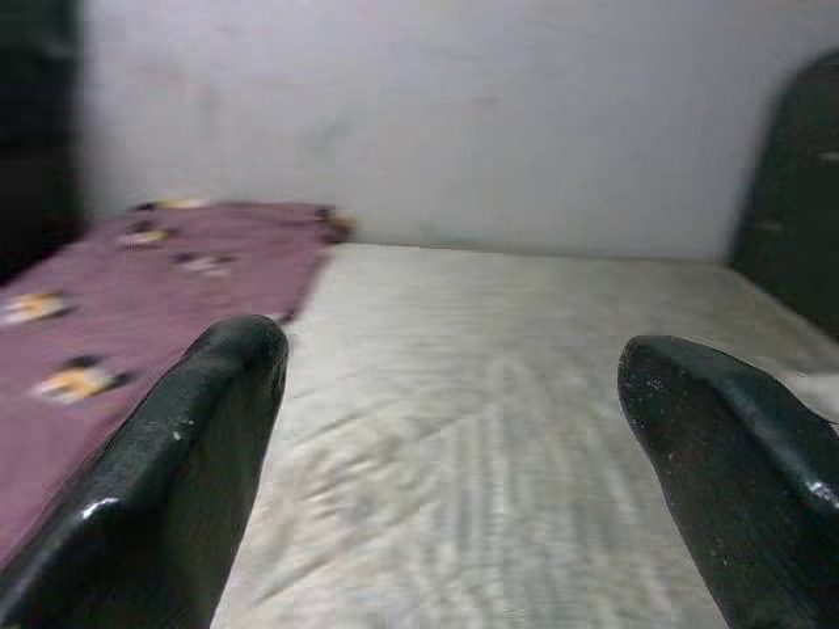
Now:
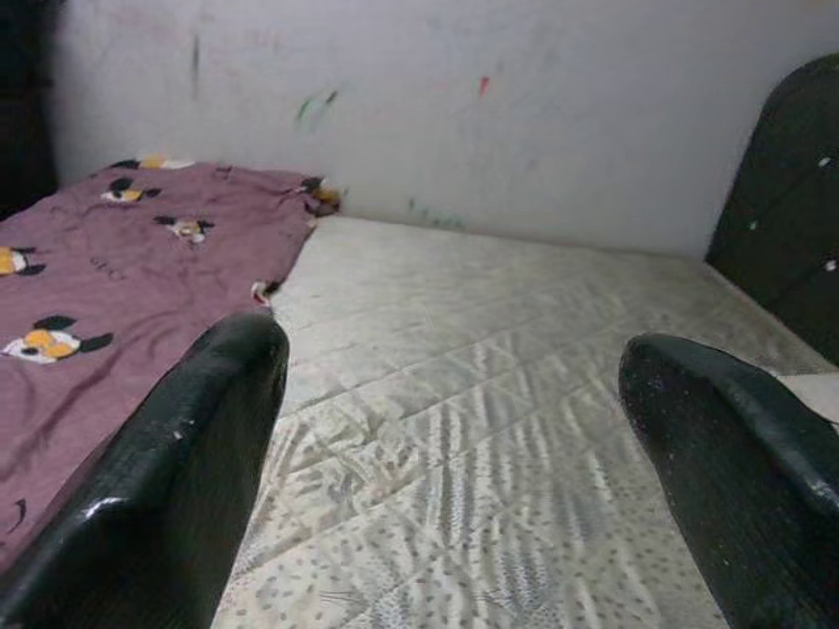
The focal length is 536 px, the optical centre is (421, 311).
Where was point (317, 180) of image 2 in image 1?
[331, 209]
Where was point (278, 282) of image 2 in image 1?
[294, 311]
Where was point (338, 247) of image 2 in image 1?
[354, 273]
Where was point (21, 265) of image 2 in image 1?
[51, 309]
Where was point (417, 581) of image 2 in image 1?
[436, 602]
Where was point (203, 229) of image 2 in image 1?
[222, 264]
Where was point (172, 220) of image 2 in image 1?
[192, 257]
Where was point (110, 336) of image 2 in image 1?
[134, 371]
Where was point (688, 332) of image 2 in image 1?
[710, 337]
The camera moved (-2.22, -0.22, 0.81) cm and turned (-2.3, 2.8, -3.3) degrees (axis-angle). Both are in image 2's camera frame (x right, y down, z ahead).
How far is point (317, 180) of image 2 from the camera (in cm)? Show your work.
Same point in image 1: (331, 209)
Lens distortion: small
Without the rotation = (331, 209) rotated by (2.3, -2.8, 3.3) degrees = (310, 180)
Parallax in x = 310 - 317 = -7 px, too small to triangulate
Estimated depth ≈ 137.6 cm
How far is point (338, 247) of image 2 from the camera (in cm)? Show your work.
Same point in image 1: (354, 273)
Lens distortion: small
Without the rotation = (354, 273) rotated by (2.3, -2.8, 3.3) degrees = (330, 246)
Parallax in x = 330 - 338 = -8 px, too small to triangulate
Estimated depth ≈ 122.3 cm
